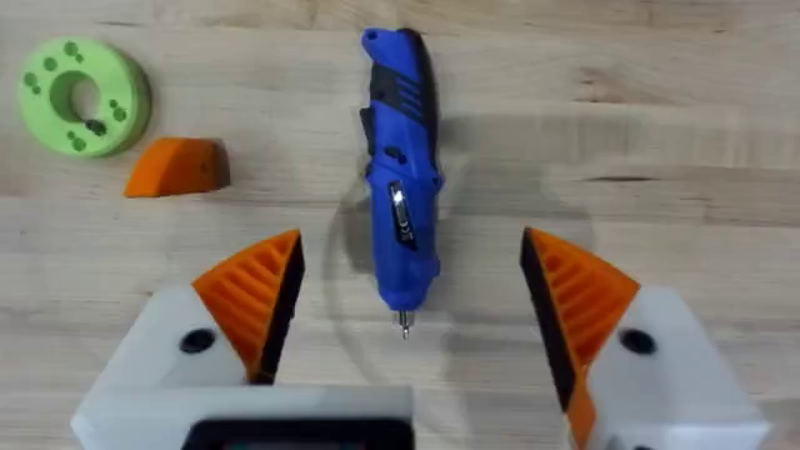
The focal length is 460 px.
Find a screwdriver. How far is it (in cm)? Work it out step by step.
Location: (400, 175)
Opposite edges: (393, 31), (414, 311)
Span in the image = √((414 - 393)² + (311 - 31)²) = 281 px
Physical span ≈ 19.8 cm
Distance = focal length × physical span / span in the image = 460 × 19.8 / 281 = 32.4 cm
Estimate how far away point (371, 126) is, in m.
0.326
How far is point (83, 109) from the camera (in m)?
0.355
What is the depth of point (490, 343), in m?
0.372
